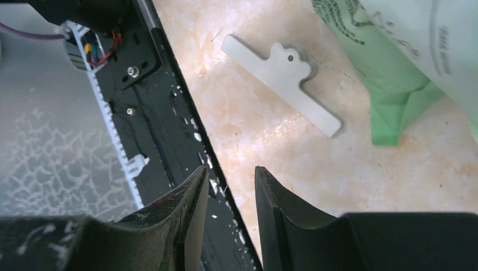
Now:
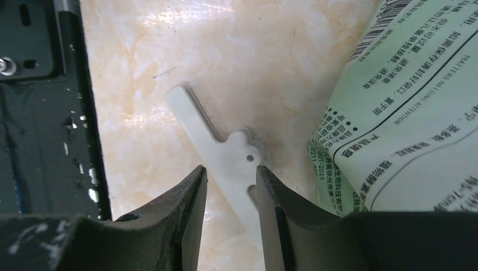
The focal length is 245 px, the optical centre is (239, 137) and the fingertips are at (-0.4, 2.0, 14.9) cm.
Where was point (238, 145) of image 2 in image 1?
[278, 53]
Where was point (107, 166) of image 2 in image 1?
[200, 113]
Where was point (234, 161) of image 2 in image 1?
[281, 67]
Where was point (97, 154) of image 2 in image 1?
[192, 108]
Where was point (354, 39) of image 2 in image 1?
out of view
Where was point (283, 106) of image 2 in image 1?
[309, 14]
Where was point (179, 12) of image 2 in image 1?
out of view
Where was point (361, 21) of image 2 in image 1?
out of view
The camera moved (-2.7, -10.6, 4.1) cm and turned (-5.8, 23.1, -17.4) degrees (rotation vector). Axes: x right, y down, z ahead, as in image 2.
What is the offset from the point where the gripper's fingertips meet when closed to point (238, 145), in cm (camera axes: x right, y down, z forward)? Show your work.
Match in image 1: (278, 53)
Lens distortion: small
Without the rotation = (278, 53) rotated by (5.8, -23.1, 17.4) degrees = (207, 26)
Parallax in y = 26 - 145 = -119 px
Pixels from centre = 26 - 137 = -111 px
Depth = (focal length * move down - pixels from centre * move ahead) / parallax = (245 * (-10.6) - (-111) * 4.1) / (-119) = (-2597 - (-455.1)) / (-119) = -2141.9 / (-119) = 18.0 cm
Right of the camera = (x - centre x) * depth / focal length = (238 - 239) * 18.0 / 245 = -0.1 cm
Down from the camera = (y - centre y) * depth / focal length = (145 - 137) * 18.0 / 245 = 0.6 cm
Offset = (right, down, depth) - fingertips = (-0.1, 0.6, 18.0) - (-0.4, 2.0, 14.9) = (0.3, -1.4, 3.1) cm
Between the fingers? no
